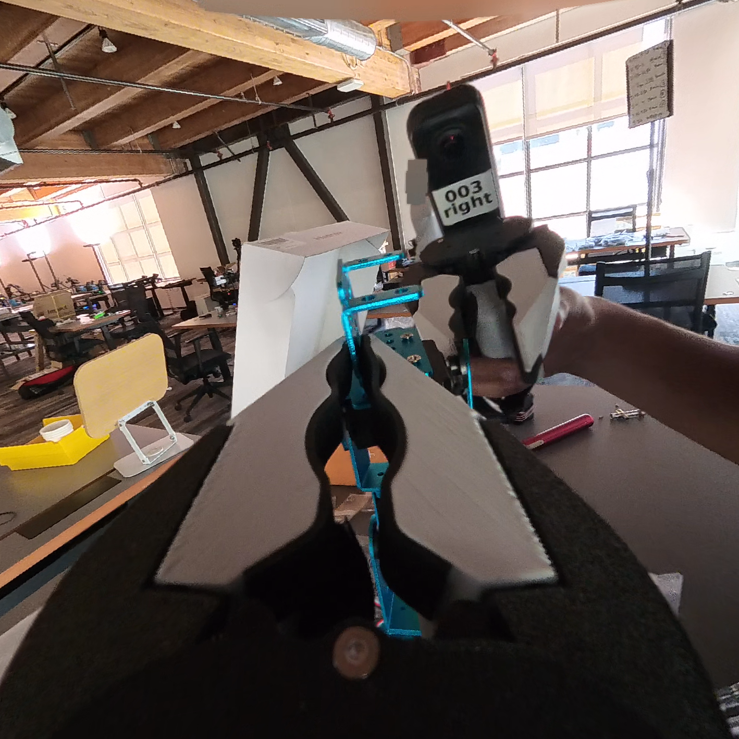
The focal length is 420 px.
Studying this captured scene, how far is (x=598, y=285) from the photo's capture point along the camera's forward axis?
2075 mm

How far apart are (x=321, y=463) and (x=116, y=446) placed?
5.563ft

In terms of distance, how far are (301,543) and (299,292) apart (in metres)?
0.646

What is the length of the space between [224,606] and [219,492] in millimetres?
22

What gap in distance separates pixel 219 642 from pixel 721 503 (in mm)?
569

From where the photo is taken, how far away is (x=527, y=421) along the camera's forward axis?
2.196 feet

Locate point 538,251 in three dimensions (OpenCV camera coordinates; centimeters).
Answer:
(9.4, -6.5, 23.8)

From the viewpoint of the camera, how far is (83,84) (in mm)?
4928

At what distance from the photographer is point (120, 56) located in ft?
14.750

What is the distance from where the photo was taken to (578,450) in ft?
1.893

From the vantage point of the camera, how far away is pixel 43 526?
109.5 centimetres

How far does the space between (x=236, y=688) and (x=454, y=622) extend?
0.029 metres

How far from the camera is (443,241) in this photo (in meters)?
0.294

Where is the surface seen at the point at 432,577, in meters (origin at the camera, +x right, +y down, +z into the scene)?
(0.010, 0.034, 0.068)

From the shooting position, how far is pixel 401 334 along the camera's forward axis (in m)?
0.169

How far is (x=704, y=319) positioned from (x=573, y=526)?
273.9 centimetres

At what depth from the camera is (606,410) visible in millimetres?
656

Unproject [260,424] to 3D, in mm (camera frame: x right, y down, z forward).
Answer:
(-25, 13, 94)
